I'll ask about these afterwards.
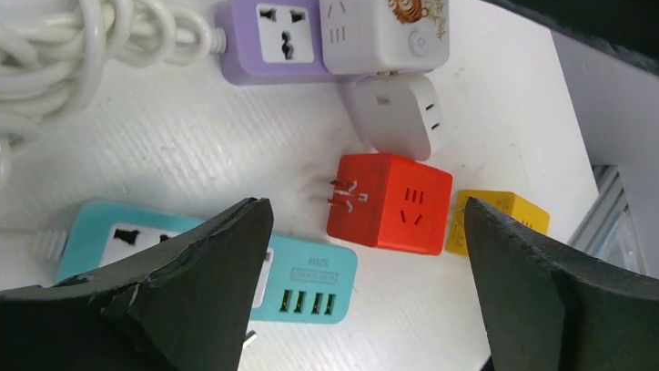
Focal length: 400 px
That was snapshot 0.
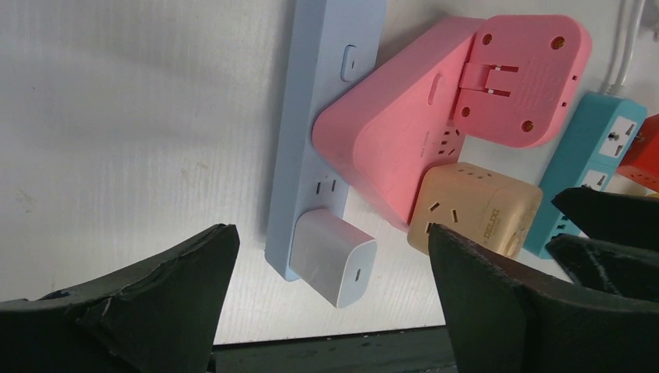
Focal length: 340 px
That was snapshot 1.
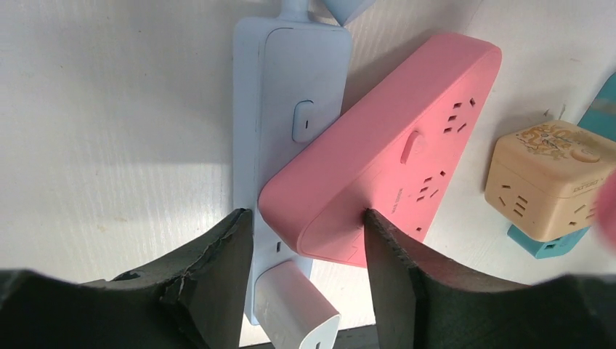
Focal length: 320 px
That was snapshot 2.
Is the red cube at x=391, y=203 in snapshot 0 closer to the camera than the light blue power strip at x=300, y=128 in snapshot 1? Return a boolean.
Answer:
False
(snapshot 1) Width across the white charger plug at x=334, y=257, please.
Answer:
About 5.0cm.
